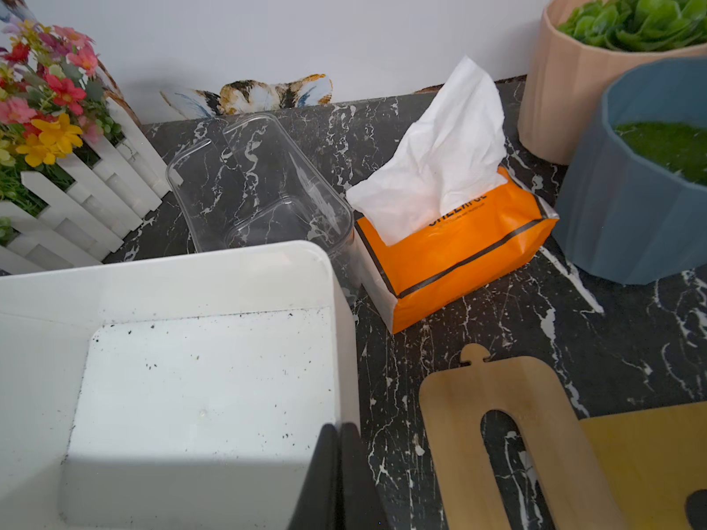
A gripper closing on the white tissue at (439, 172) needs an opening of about 0.081 meters.
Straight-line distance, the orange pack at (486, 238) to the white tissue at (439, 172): 0.065 meters.
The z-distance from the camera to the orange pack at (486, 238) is 0.248 meters.
